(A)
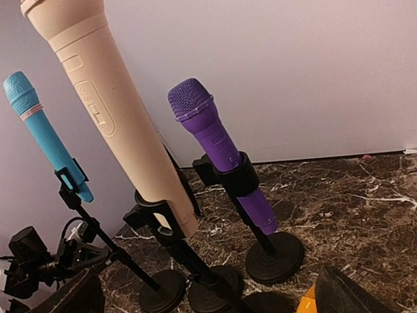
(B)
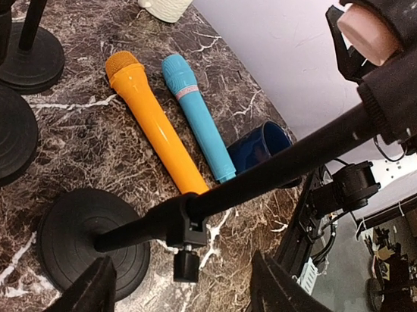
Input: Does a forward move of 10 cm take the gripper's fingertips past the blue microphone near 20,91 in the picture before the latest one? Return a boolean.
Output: False
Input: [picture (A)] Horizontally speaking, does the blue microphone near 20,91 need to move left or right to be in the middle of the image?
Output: Right
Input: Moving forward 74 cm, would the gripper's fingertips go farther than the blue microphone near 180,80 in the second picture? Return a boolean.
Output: True
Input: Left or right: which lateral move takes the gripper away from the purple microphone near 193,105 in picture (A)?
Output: Right
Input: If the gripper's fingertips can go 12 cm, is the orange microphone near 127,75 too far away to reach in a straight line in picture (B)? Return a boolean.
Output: True
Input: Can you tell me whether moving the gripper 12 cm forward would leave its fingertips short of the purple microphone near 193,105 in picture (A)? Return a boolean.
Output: True
